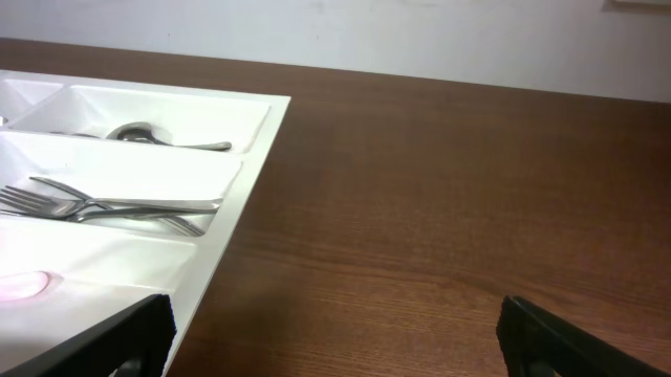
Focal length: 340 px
Please estimate how far the fork seen at x=52, y=207 lies ahead of the gripper tips along its pointing axis. (Unit: centimeters) 19.9
Range to the spoon seen at x=133, y=132? (Unit: centimeters) 39.2
Could you work out how far sideways the hand must move to line up with the fork seen at x=52, y=207? (Unit: centimeters) left: 25.8
Horizontal alignment with the spoon seen at x=133, y=132 requires moving which way, left or right? left
